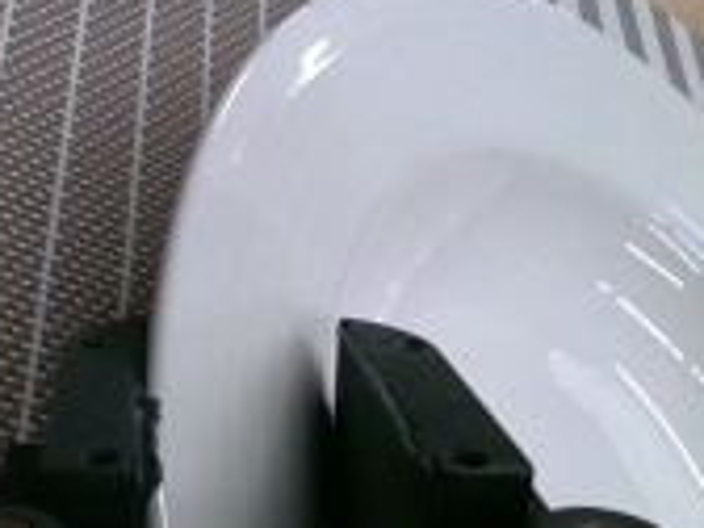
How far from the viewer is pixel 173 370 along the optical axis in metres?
0.082

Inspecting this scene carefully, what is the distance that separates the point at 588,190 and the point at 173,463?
13.0 cm

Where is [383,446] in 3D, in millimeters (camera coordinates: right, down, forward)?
(3, 17, 84)

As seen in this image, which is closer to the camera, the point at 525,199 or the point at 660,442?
the point at 525,199

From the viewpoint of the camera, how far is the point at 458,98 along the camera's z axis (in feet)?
0.512

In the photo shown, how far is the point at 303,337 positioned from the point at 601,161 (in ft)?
0.357

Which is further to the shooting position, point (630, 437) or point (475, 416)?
point (630, 437)

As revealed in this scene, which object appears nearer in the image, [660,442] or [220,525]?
[220,525]

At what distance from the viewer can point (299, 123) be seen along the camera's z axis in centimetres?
10.7

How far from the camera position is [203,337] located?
0.086 m

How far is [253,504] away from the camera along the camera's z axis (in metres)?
0.084

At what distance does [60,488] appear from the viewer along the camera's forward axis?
0.068m

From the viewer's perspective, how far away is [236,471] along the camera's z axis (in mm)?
84

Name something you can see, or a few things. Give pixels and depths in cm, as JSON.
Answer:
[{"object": "plate", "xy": [534, 203], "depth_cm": 18.3}]

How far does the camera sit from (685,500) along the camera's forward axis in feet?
0.657

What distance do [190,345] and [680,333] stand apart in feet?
0.485

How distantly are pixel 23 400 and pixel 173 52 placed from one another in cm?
7.7

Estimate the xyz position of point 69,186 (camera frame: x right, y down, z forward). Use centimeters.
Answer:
(-4.3, -1.2, 13.4)
